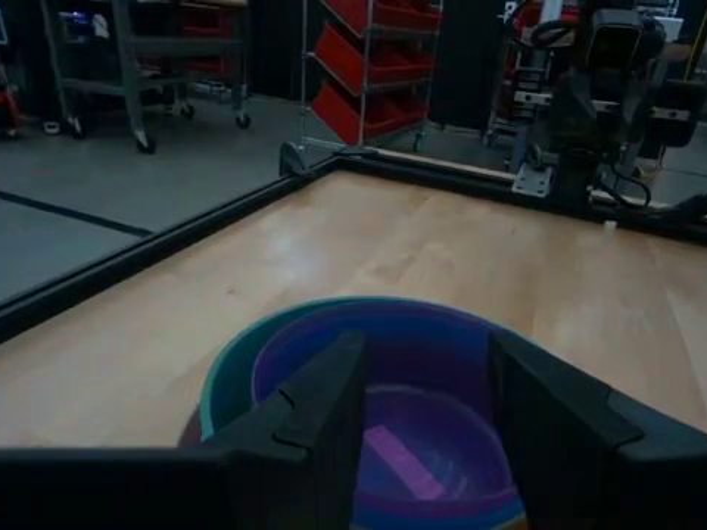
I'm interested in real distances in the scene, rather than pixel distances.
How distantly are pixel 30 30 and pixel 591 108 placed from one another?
4026 mm

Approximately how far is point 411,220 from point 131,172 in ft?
9.16

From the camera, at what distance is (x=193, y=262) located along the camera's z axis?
1.531ft

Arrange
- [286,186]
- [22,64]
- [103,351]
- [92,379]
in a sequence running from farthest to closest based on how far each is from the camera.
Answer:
[22,64] > [286,186] > [103,351] > [92,379]

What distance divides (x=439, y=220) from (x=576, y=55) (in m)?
0.24

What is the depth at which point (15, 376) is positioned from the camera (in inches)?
12.39

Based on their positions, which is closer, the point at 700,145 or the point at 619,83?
the point at 619,83

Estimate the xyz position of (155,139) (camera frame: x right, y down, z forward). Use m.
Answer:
(-1.478, -0.945, 3.685)

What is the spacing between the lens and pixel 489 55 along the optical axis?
12.981 ft

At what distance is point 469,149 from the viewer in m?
4.06

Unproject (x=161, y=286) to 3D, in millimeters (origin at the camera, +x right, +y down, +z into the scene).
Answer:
(-166, 19, 426)

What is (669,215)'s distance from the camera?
0.64 m

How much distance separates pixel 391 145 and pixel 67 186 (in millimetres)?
2209

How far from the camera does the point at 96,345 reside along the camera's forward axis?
13.70 inches

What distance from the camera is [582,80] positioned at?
450 mm

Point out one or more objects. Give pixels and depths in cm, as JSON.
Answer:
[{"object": "purple bowl", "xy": [414, 354], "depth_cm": 23.3}]

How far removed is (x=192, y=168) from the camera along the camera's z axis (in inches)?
124.21

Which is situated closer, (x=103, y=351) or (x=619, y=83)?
(x=103, y=351)
